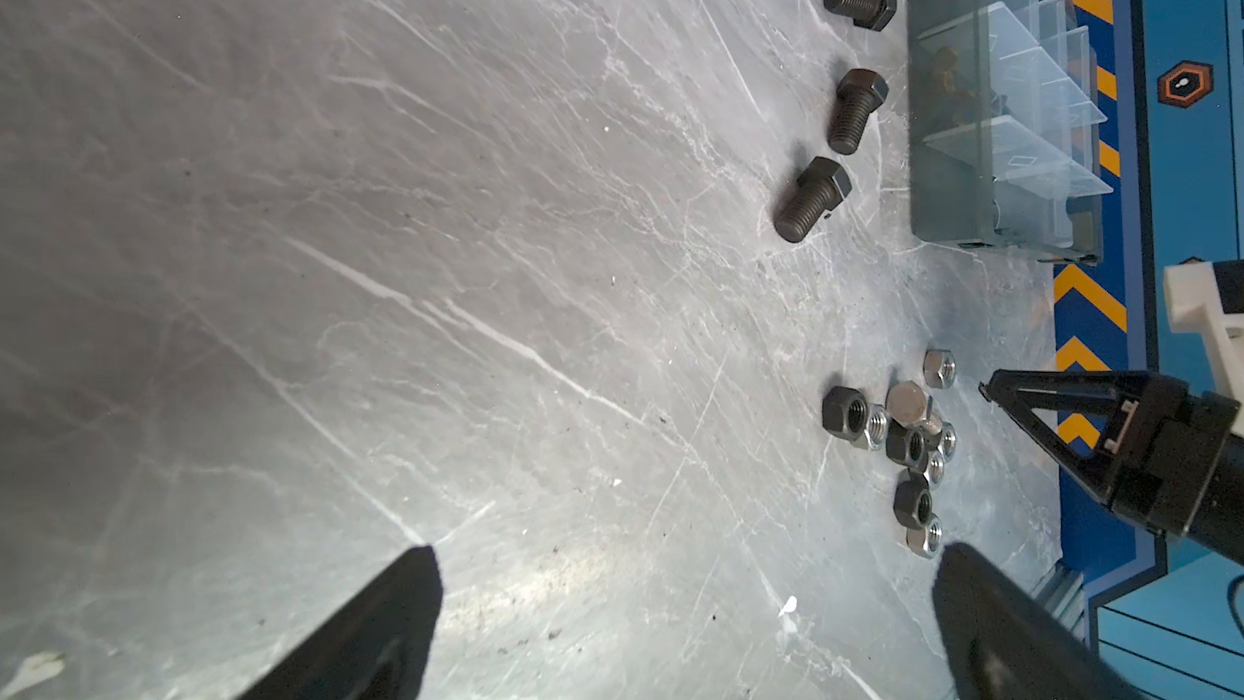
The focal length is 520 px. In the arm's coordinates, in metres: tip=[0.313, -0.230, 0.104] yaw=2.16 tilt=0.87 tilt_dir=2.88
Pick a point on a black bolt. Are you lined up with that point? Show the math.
Black bolt: at (824, 184)
Where the gripper would land if lowered straight down: (490, 470)
Gap right in the image ≈ 0.152 m
Gap up in the image ≈ 0.105 m
Image right, in the arm's axes = (cos(yaw), sin(yaw)) = (cos(2.16), sin(2.16)) = (-0.556, 0.831)
Image up, in the arm's axes = (-sin(yaw), cos(yaw)) = (-0.831, -0.556)
Move = gap right × image right + gap up × image up = 0.152 × (-0.556, 0.831) + 0.105 × (-0.831, -0.556) = (-0.172, 0.068) m
New position = tip + move = (0.313, -0.230) + (-0.172, 0.068) = (0.141, -0.162) m
Distance to move = √((-0.172)² + 0.068²) = 0.185 m
Lined up (within 0.02 m)? 0.185 ≥ 0.02, so no
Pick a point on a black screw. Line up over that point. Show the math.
Black screw: at (871, 4)
Where the gripper would land if lowered straight down: (490, 470)
Gap right in the image ≈ 0.199 m
Gap up in the image ≈ 0.208 m
Image right, in the arm's axes = (cos(yaw), sin(yaw)) = (cos(2.16), sin(2.16)) = (-0.556, 0.831)
Image up, in the arm's axes = (-sin(yaw), cos(yaw)) = (-0.831, -0.556)
Move = gap right × image right + gap up × image up = 0.199 × (-0.556, 0.831) + 0.208 × (-0.831, -0.556) = (-0.283, 0.050) m
New position = tip + move = (0.313, -0.230) + (-0.283, 0.050) = (0.030, -0.180) m
Distance to move = √((-0.283)² + 0.050²) = 0.287 m
Lined up before moving (within 0.02 m)? 0.287 ≥ 0.02, so no
